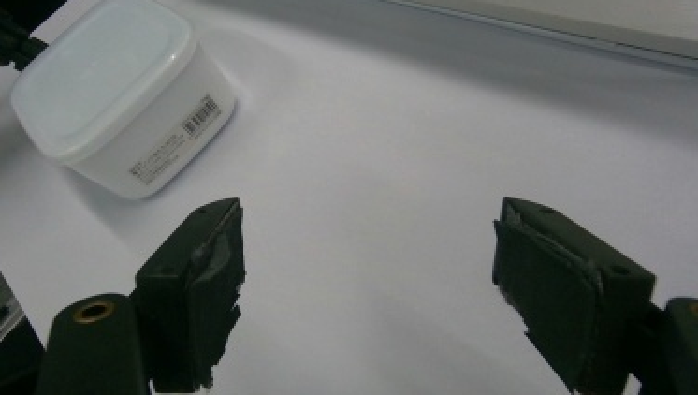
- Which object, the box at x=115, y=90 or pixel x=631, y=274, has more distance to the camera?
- The box at x=115, y=90
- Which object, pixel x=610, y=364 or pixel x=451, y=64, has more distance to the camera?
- Pixel x=451, y=64
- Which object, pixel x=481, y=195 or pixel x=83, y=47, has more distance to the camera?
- Pixel x=83, y=47
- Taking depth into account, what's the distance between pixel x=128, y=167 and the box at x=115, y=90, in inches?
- 1.8 inches
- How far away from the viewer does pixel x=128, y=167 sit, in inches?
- 9.5 inches
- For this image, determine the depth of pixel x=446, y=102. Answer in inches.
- 9.2 inches
